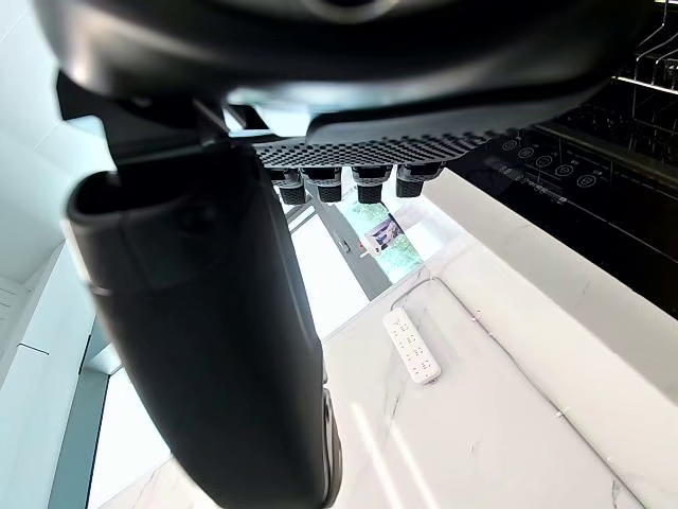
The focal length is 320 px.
Of the pair pixel column 125, row 141 and pixel column 577, row 162, the one farther out is pixel column 577, row 162.
Checking pixel column 203, row 461 against pixel column 436, row 275, the farther from the camera turns out to be pixel column 436, row 275.
Pixel column 567, row 156 is at a depth of 32.8 cm.
Between pixel column 308, row 390 and pixel column 392, row 376, the more distant from the lens is pixel column 392, row 376.
Taking depth into account, pixel column 567, row 156 and pixel column 436, row 275 are 64.4 cm apart.
